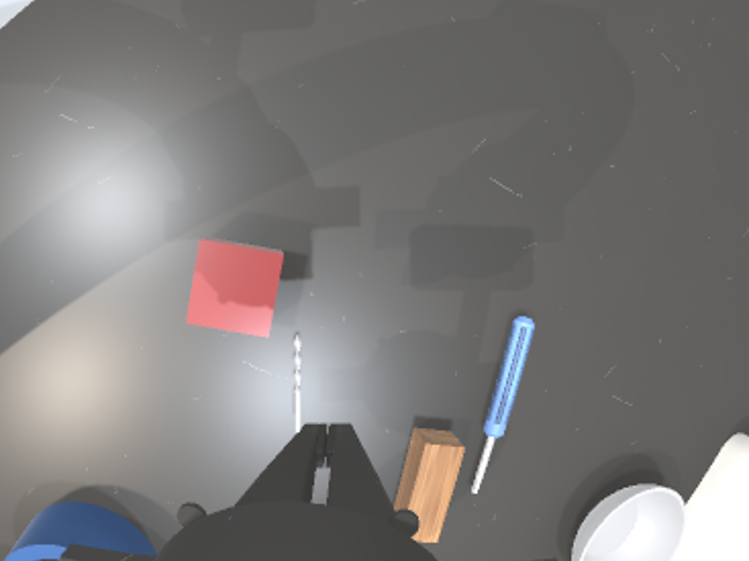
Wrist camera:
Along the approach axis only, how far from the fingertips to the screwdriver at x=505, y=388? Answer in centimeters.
11.8 cm
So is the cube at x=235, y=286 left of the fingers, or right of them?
left
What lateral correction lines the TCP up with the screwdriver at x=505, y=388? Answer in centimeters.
right: 9.3 cm
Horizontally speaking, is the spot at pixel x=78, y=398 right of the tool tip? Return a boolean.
false
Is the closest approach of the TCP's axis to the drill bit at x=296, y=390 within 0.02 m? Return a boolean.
false
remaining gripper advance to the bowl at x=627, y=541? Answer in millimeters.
144 mm
